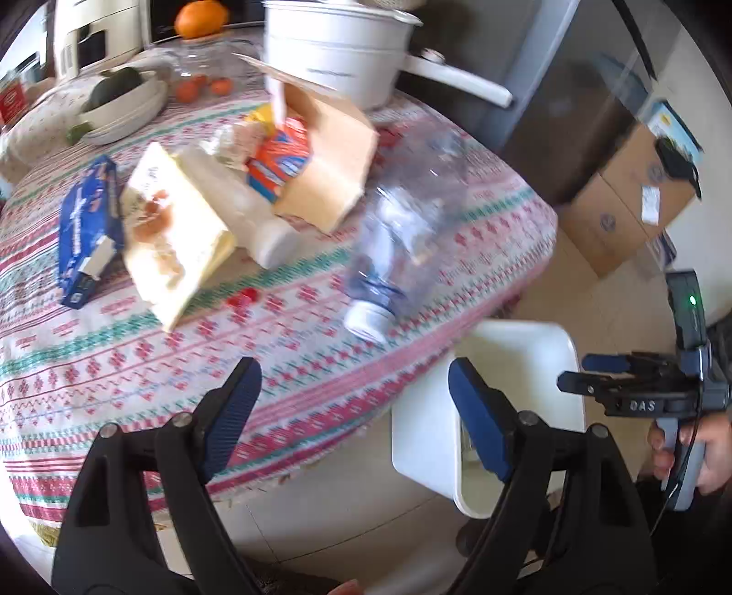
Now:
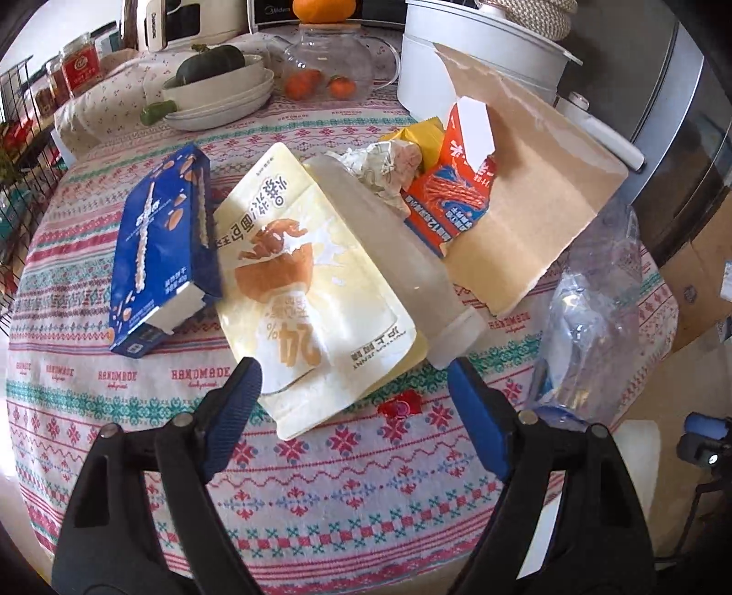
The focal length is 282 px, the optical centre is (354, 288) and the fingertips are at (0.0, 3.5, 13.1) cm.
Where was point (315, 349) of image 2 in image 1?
[177, 264]
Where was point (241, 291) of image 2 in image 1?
[136, 240]
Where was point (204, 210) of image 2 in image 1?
[114, 197]
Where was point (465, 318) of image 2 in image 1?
[270, 223]
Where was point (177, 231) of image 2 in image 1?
[97, 212]
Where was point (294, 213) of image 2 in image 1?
[164, 185]
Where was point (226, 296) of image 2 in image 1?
[128, 245]
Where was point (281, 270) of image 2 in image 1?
[159, 222]
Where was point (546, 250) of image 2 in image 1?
[356, 174]
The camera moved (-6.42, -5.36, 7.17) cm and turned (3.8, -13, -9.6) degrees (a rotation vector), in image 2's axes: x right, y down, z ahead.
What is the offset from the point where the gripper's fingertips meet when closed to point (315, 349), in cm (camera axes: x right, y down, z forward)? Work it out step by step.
Same point in image 1: (177, 264)
Lens distortion: too large to triangulate
Depth by eye ≈ 13.0 cm
Right of the camera = (x - centre x) · depth / focal length = (315 - 354) · 13.0 / 282 = -1.8 cm
Down from the camera = (y - centre y) · depth / focal length = (349 - 288) · 13.0 / 282 = 2.8 cm
From the fingertips = (right, down, depth) - fingertips = (-1.8, 2.8, 13.0) - (0.0, 3.5, 13.1) = (-1.8, -0.7, -0.1) cm
Between the fingers? yes
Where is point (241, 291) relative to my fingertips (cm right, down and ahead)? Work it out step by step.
Same point in image 1: (136, 240)
Lens distortion: too large to triangulate
Depth by eye ≈ 14.3 cm
Right of the camera ≈ -6.1 cm
Down from the camera ≈ 0.2 cm
From the fingertips = (right, down, depth) - fingertips = (-6.1, 0.2, 14.3) - (0.0, 3.5, 13.1) = (-6.1, -3.3, 1.2) cm
Between the fingers? no
